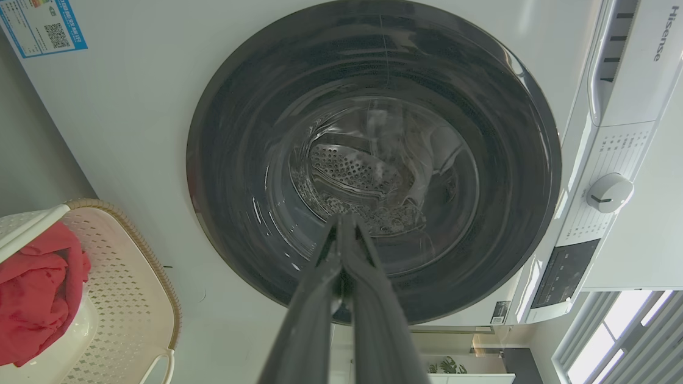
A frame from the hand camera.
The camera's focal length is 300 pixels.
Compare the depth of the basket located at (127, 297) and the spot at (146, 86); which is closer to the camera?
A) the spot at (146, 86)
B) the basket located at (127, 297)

A)

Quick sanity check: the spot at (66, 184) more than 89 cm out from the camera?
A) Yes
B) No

B)

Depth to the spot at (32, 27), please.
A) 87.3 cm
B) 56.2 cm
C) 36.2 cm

C)

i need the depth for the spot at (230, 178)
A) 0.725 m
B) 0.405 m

B)

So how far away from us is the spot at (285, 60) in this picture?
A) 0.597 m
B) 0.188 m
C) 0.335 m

C)

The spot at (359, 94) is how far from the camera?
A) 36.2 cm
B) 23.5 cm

A)

